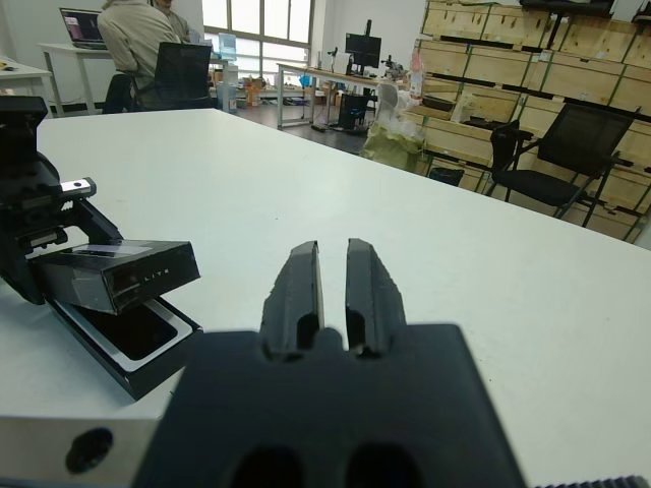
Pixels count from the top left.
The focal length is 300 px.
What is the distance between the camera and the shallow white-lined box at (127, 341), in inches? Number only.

7.4

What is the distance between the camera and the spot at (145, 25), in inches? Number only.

78.3

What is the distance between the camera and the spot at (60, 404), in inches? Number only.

6.6

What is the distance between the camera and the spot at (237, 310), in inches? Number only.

9.7

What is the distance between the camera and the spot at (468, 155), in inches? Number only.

104.6

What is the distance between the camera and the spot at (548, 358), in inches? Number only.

9.8

